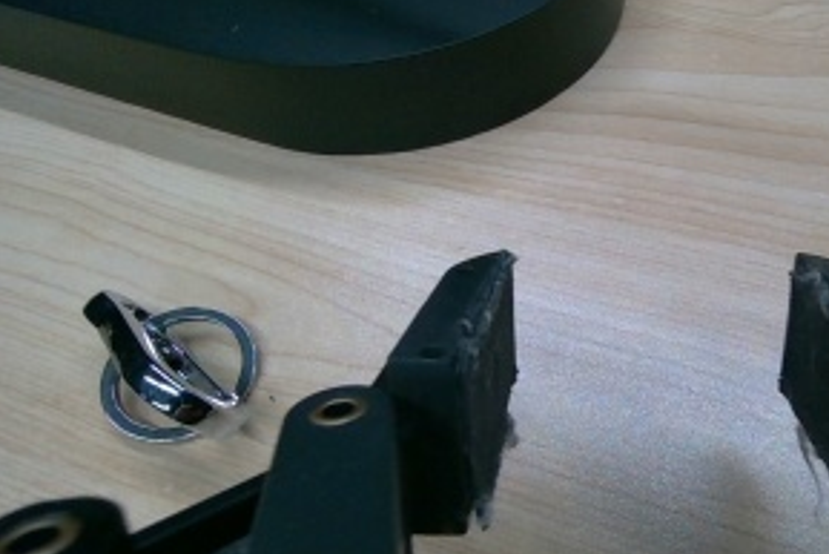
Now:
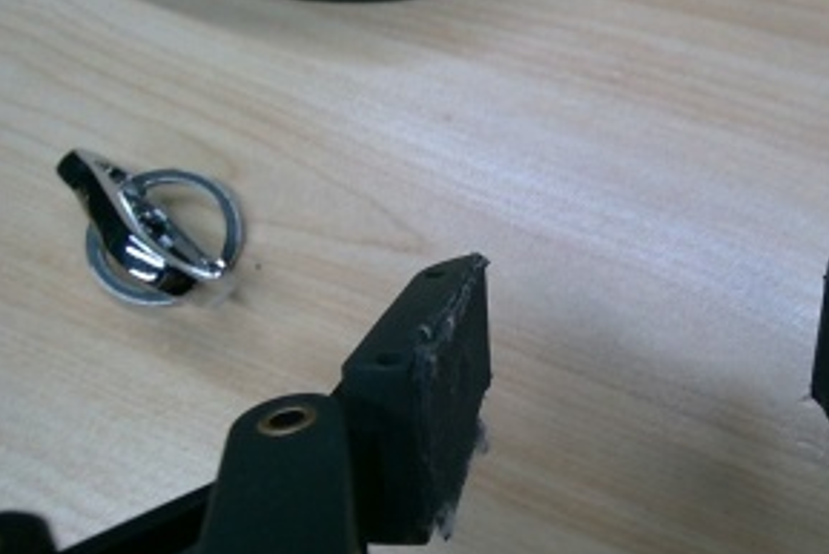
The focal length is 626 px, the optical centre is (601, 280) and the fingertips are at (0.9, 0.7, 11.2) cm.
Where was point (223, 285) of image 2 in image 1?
[237, 415]
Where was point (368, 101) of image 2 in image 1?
[385, 238]
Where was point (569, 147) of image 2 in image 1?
[577, 268]
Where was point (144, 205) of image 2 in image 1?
[164, 340]
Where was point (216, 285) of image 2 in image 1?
[231, 414]
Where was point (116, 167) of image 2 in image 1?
[139, 308]
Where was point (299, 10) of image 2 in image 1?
[322, 163]
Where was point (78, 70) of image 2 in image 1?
[113, 226]
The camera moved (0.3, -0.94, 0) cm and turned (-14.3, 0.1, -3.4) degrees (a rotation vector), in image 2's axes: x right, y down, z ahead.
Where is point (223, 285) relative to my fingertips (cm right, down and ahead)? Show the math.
Same point in image 1: (237, 415)
Lens distortion: small
Corrected for the turn = (237, 415) rotated by (14.3, -0.1, 3.4) degrees = (239, 235)
Shift in y = 235 - 285 = -50 px
Pixels from centre = 235 - 280 = -45 px
Depth = (focal length · move down - pixels from centre · move ahead) / shift = (626 · (-0.94) - (-45) · 0) / (-50) = (-588.44 - 0) / (-50) = -588.44 / (-50) = 11.8 cm
Right of the camera = (x - centre x) · depth / focal length = (223 - 601) · 11.8 / 626 = -7.1 cm
Down from the camera = (y - centre y) · depth / focal length = (285 - 280) · 11.8 / 626 = 0.1 cm
From the fingertips = (right, down, depth) - fingertips = (-7.1, 0.1, 11.8) - (0.9, 0.7, 11.2) = (-8.0, -0.6, 0.6) cm
Between the fingers? no
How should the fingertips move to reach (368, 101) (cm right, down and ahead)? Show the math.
Same point in image 1: (385, 238)
Lens distortion: small
Corrected for the turn = (385, 238) rotated by (14.3, -0.1, 3.4) degrees = (380, 61)
Shift in y = 61 - 101 = -40 px
Pixels from centre = 61 - 280 = -219 px
Depth = (focal length · move down - pixels from centre · move ahead) / shift = (626 · (-0.94) - (-219) · 0) / (-40) = (-588.44 - 0) / (-40) = -588.44 / (-40) = 14.7 cm
Right of the camera = (x - centre x) · depth / focal length = (368 - 601) · 14.7 / 626 = -5.5 cm
Down from the camera = (y - centre y) · depth / focal length = (101 - 280) · 14.7 / 626 = -4.2 cm
From the fingertips = (right, down, depth) - fingertips = (-5.5, -4.2, 14.7) - (0.9, 0.7, 11.2) = (-6.4, -4.9, 3.5) cm
Between the fingers? no
